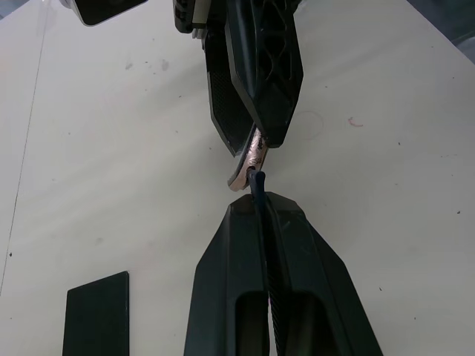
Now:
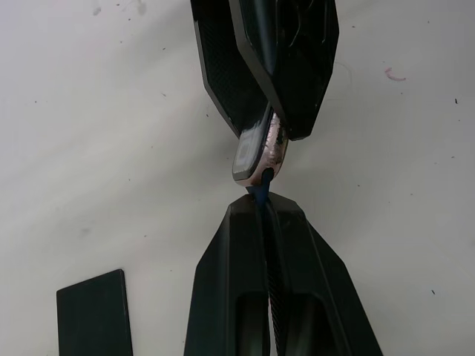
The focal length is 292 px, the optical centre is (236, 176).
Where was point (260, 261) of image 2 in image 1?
on the gripper
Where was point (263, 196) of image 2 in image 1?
on the gripper
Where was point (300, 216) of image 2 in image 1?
on the gripper
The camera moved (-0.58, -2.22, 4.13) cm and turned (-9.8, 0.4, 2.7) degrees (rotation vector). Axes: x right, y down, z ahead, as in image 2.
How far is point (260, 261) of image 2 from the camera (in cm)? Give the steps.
In image 1: it moves with the camera, so can't triangulate
Depth by eye ≈ 6.4 cm
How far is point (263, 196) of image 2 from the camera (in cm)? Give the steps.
In image 1: it moves with the camera, so can't triangulate
Depth by eye ≈ 9.0 cm
